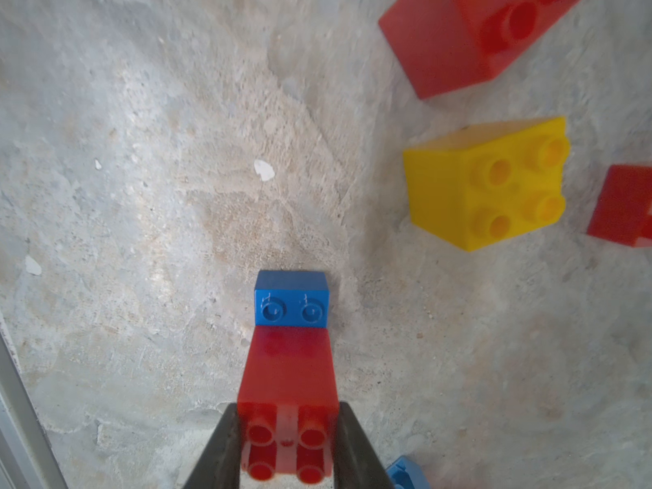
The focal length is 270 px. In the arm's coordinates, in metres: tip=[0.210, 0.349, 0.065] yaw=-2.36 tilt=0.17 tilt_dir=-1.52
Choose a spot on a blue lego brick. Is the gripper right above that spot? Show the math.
Blue lego brick: at (291, 294)
Where the gripper would land: (289, 413)
Offset right in the picture ≈ 0.004 m
Offset up in the picture ≈ 0.028 m
Picture right, in the arm's axes = (cos(yaw), sin(yaw)) = (cos(-2.36), sin(-2.36)) = (-0.710, -0.704)
Picture up, in the arm's axes = (-sin(yaw), cos(yaw)) = (0.704, -0.710)
Move = offset right × picture right + offset up × picture up = 0.004 × (-0.710, -0.704) + 0.028 × (0.704, -0.710) = (0.017, -0.023) m
Target = tip + move = (0.210, 0.349) + (0.017, -0.023) = (0.227, 0.326) m
Distance to move = √(0.017² + (-0.023)²) = 0.029 m
Lined up (within 0.02 m)? 0.029 ≥ 0.02, so no
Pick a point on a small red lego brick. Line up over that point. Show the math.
Small red lego brick: at (457, 41)
Where the gripper would land: (289, 413)
Offset right in the picture ≈ 0.049 m
Offset up in the picture ≈ 0.109 m
Picture right, in the arm's axes = (cos(yaw), sin(yaw)) = (cos(-2.36), sin(-2.36)) = (-0.710, -0.704)
Picture up, in the arm's axes = (-sin(yaw), cos(yaw)) = (0.704, -0.710)
Move = offset right × picture right + offset up × picture up = 0.049 × (-0.710, -0.704) + 0.109 × (0.704, -0.710) = (0.042, -0.112) m
Target = tip + move = (0.210, 0.349) + (0.042, -0.112) = (0.252, 0.237) m
Distance to move = √(0.042² + (-0.112)²) = 0.120 m
Already lined up (within 0.02 m)? 0.120 ≥ 0.02, so no
